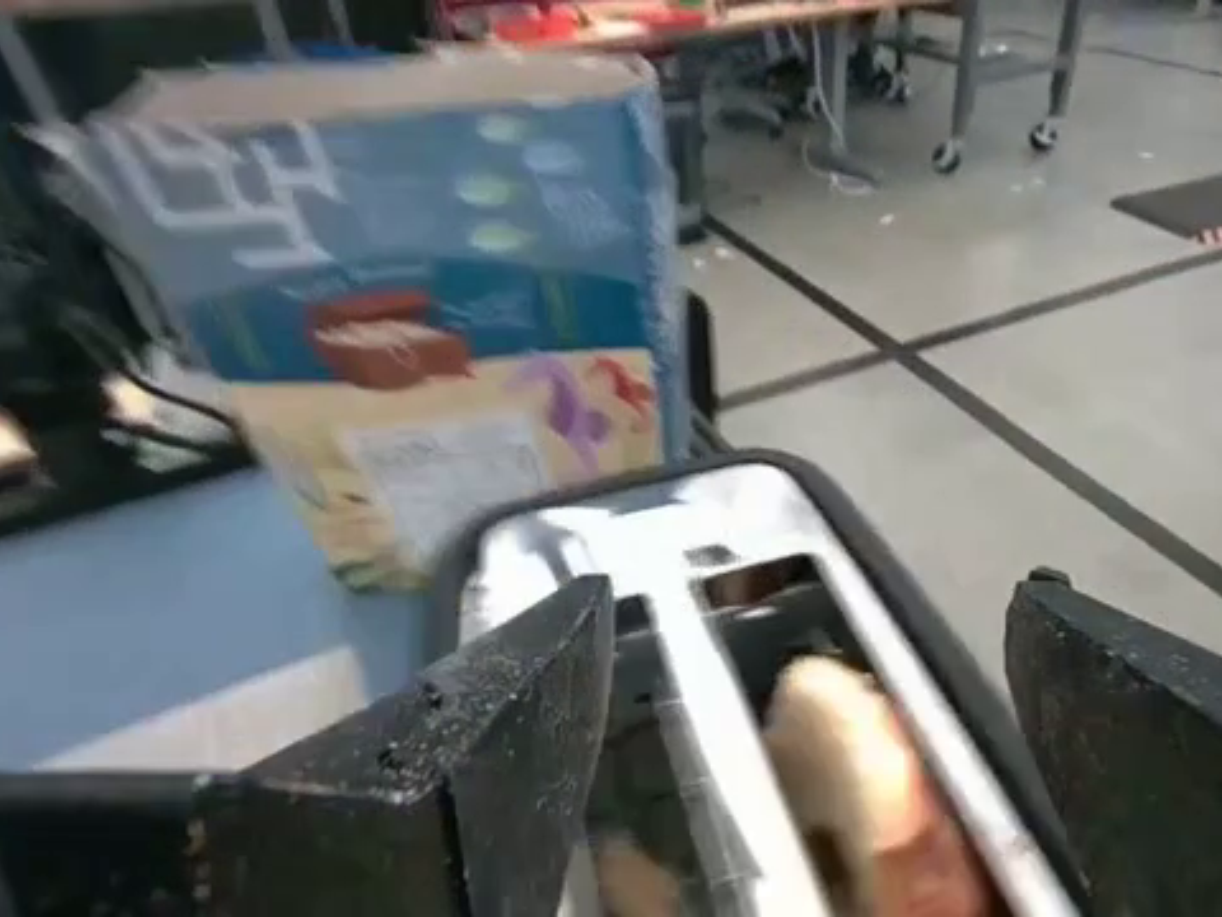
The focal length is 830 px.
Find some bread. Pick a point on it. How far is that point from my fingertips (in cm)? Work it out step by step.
Where the fingertips would meet: pixel (805, 603), depth ≈ 10.9 cm
Bread: pixel (846, 742), depth ≈ 15.8 cm
Ahead = object depth - fingertip depth = 15.8 - 10.9 = 4.9 cm
Right of the fingertips ≈ 1.3 cm
Down from the fingertips ≈ 3.5 cm
Distance = √(ahead² + right² + down²) = √(4.9² + 1.3² + 3.5²) = 6.2 cm
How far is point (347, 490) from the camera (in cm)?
41.0
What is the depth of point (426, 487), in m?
0.410
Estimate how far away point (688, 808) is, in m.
0.165
